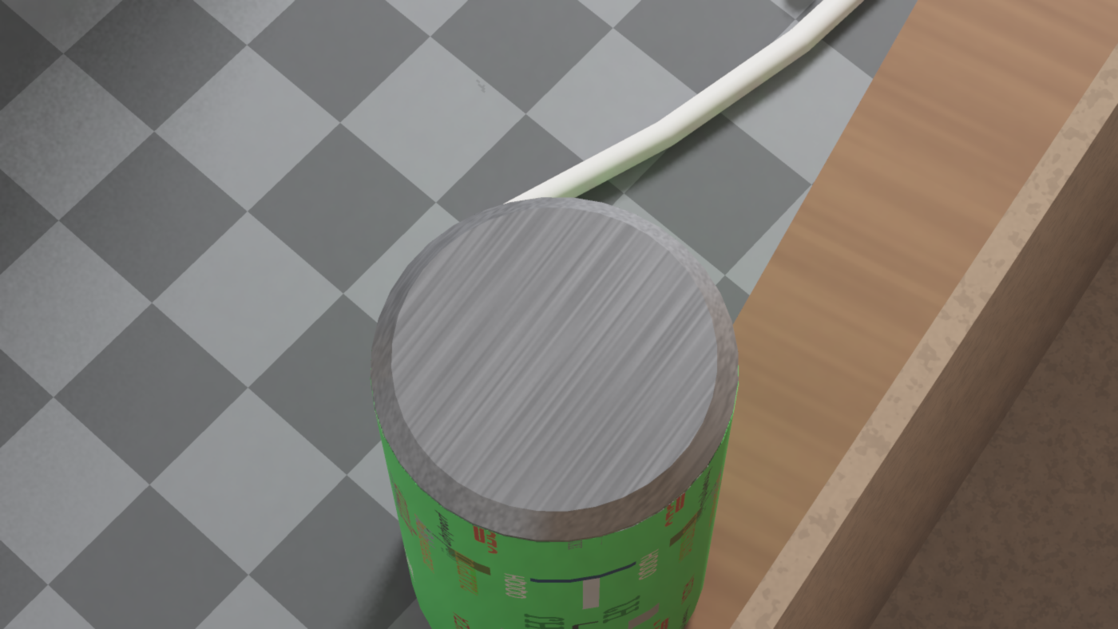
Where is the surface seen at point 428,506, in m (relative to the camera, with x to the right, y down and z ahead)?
(-0.023, 0.034, 0.442)

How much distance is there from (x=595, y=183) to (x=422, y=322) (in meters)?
0.148

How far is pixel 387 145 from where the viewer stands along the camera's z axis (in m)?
0.592

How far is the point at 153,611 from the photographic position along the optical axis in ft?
1.800

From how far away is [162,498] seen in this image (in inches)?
21.99

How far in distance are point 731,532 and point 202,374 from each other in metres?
0.126

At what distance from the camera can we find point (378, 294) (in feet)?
1.893

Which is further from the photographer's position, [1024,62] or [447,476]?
[1024,62]

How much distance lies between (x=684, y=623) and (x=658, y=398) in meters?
0.114

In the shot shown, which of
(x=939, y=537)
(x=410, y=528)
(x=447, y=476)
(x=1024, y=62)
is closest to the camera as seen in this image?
(x=447, y=476)

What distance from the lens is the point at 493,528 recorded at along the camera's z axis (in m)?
0.432

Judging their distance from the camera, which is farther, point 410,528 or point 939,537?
point 939,537

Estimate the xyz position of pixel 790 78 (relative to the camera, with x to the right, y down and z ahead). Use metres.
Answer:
(0.056, -0.057, 0.598)

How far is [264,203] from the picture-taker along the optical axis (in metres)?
0.586

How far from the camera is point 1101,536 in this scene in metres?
0.551

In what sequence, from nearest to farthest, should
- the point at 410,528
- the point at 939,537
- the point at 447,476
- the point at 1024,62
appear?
the point at 447,476
the point at 410,528
the point at 939,537
the point at 1024,62

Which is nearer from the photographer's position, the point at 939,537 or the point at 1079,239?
the point at 1079,239

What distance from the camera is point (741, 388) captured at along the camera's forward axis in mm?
568

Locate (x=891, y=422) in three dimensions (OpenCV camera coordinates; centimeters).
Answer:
(4.4, 1.4, 33.1)

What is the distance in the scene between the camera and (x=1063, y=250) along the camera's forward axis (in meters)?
0.420

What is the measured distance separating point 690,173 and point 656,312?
5.91 inches

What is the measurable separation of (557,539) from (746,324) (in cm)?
15.4

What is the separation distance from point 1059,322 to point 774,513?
2.99 inches
